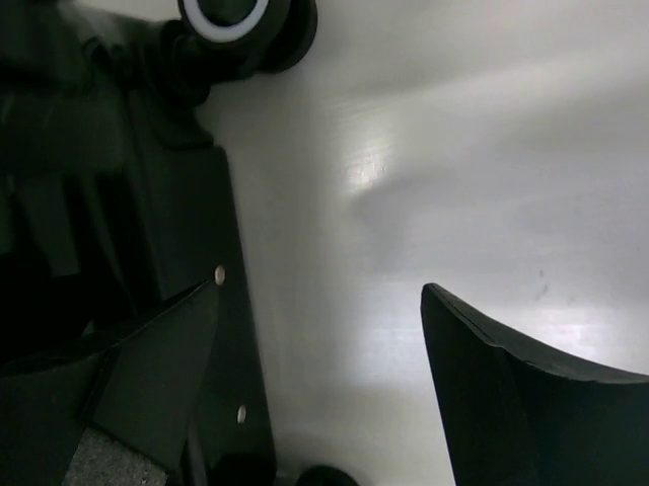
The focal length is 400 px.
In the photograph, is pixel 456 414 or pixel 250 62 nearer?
pixel 456 414

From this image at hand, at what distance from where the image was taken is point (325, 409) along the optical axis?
0.28 m

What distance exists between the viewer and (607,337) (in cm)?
21.1

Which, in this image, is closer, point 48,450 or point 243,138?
point 48,450

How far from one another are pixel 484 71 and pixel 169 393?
0.648 ft

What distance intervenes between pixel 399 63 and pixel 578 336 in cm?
17.8

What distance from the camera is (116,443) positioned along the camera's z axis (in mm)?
81

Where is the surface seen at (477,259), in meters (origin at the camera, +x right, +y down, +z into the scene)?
(0.082, 0.008, 0.222)

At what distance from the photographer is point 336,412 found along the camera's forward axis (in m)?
0.28

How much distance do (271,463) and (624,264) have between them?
0.877 ft

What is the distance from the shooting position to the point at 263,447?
11.25 inches

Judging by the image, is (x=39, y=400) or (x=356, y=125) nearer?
(x=39, y=400)

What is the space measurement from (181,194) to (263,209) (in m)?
0.06

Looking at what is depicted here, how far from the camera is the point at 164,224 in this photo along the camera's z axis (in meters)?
0.20

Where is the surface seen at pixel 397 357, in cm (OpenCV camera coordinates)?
(4.2, 7.2, 25.3)

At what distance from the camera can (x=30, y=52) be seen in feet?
0.51

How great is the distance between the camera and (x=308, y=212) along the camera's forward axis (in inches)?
9.63

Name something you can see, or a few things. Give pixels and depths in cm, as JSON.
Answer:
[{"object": "wheel", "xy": [238, 20], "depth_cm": 18.3}]
